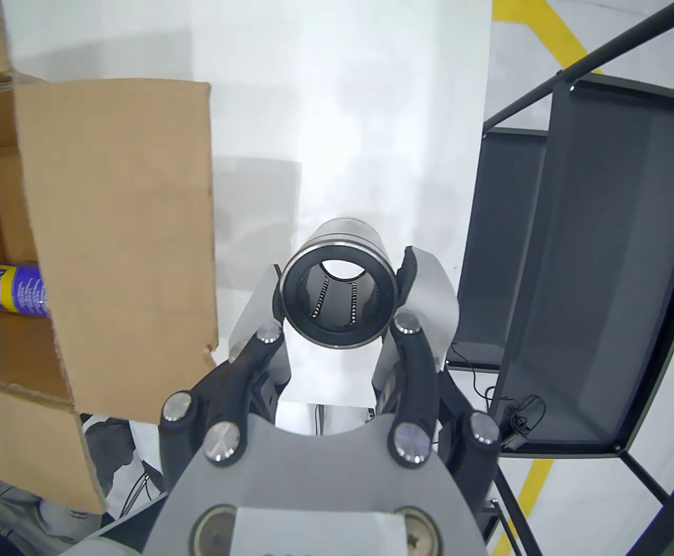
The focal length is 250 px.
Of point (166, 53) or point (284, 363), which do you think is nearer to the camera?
point (284, 363)

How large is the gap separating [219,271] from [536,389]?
2.283 ft

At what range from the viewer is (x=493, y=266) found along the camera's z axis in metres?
0.83

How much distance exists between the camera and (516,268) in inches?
32.42

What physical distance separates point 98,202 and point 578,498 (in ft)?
6.76

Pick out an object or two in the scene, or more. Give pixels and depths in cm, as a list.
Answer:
- round bearing (337, 295): 14.2 cm

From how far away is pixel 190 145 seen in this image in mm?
127

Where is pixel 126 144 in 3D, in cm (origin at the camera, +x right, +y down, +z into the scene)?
(-11.3, -6.6, 12.9)

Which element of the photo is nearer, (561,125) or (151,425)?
(561,125)

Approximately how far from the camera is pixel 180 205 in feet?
0.45

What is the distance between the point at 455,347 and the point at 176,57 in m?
1.03

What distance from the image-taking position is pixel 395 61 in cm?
24.1

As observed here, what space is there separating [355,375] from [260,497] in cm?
31.2

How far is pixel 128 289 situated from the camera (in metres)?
0.15

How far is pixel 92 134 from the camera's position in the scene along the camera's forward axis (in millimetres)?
128

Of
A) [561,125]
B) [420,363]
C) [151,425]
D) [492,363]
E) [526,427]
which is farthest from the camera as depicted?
[492,363]

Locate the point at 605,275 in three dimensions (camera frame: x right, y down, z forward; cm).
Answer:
(56.0, 1.8, 47.3)

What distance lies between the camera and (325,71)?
24.7 centimetres
